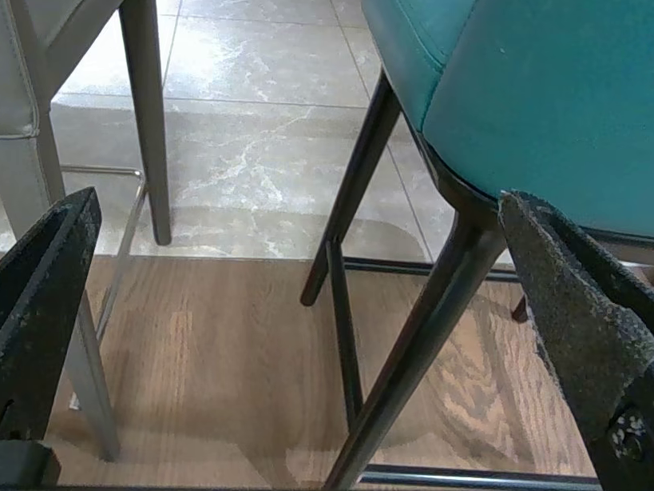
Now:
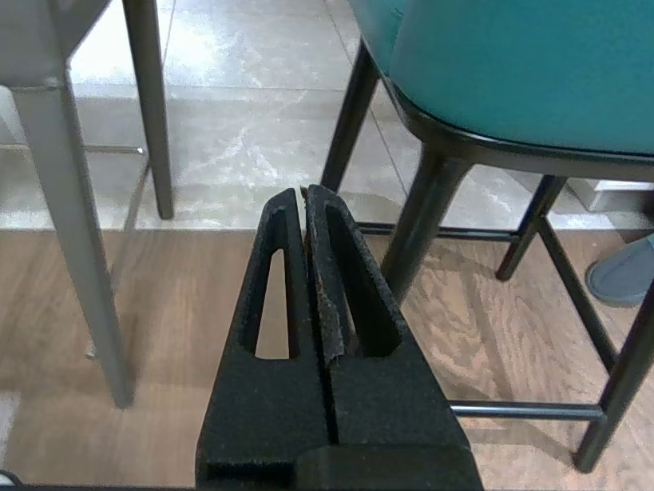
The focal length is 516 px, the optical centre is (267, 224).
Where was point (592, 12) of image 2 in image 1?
out of view
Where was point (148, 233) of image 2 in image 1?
[143, 259]
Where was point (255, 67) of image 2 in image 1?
[261, 79]
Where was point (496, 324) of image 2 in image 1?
[512, 371]
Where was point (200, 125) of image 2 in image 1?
[201, 141]
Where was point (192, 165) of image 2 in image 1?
[193, 184]
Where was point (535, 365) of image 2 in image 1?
[555, 419]
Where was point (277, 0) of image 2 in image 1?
[285, 8]
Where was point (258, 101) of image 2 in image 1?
[263, 116]
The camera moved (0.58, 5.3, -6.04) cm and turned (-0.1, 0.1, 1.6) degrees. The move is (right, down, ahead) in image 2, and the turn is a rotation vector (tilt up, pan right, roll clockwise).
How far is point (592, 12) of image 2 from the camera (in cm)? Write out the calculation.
Same point in image 1: out of view, so can't triangulate
Depth by eye ≈ 28.5 cm
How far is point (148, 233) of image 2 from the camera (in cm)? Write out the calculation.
Same point in image 1: (143, 259)
Lens distortion: small
With the camera's turn undone = (143, 259) rotated by (0.1, -0.1, -1.6) degrees = (143, 262)
Parallax in y = 262 − 233 = 29 px
Pixels from centre = 262 − 224 = 38 px
Depth = (focal length × move down − pixels from centre × move ahead) ÷ parallax = (516 × 5.3 − 38 × (-6.04)) ÷ 29 = (2734.8 − (-229.52)) ÷ 29 = 2964.32 ÷ 29 = 102.2 cm
